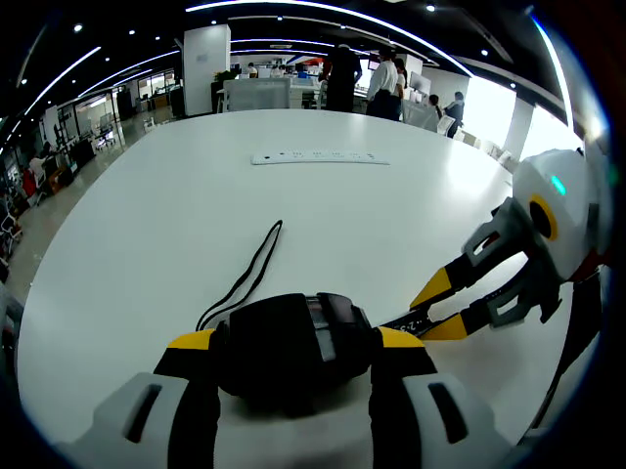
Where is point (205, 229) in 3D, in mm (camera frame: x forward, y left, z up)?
(224, 113, 8)

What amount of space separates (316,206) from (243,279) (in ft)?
0.462

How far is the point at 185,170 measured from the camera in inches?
12.98

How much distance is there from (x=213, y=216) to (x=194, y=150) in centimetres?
27.2

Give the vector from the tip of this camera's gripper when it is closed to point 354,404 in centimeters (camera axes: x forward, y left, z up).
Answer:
(-0.6, -3.5, -6.4)

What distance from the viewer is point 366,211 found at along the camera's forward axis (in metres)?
0.272

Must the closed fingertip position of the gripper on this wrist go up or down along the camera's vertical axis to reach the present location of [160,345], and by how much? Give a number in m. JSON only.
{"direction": "down", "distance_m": 0.033}

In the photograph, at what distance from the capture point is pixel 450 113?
2450mm

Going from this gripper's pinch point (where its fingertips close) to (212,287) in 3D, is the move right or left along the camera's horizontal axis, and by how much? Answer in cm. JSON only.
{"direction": "left", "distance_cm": 8.5}

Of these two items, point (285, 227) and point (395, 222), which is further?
point (395, 222)

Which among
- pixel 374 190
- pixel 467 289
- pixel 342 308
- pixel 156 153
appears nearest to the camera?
pixel 342 308

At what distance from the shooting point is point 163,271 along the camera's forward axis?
17.6 cm

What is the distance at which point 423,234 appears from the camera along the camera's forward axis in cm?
24.9

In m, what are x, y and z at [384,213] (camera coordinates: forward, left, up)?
(0.273, -0.116, 0.032)

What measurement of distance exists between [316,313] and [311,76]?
548.7cm

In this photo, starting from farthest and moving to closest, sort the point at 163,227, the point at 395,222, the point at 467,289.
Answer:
the point at 395,222
the point at 163,227
the point at 467,289

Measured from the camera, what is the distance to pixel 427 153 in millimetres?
546

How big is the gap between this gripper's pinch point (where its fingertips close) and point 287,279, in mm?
75

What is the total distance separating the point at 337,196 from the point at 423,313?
19.5cm

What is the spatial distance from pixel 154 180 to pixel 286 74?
557.5cm

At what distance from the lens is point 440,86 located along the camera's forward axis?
3.566 meters

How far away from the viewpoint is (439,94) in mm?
3623

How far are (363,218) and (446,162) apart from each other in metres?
0.523

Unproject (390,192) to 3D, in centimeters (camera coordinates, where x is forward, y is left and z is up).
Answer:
(31.7, -14.8, 7.2)

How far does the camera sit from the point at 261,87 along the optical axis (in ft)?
3.834

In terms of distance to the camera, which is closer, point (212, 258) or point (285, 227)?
point (212, 258)

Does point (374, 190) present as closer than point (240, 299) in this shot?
No
